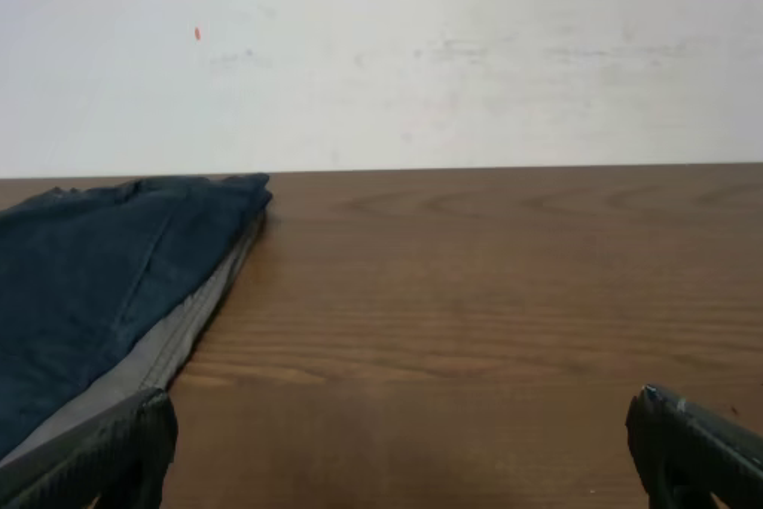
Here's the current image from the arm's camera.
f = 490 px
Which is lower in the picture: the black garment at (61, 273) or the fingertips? The fingertips are lower in the picture.
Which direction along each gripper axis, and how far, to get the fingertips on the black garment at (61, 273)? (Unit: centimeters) Move the gripper 24.1cm left, 9.6cm down and 22.2cm forward.
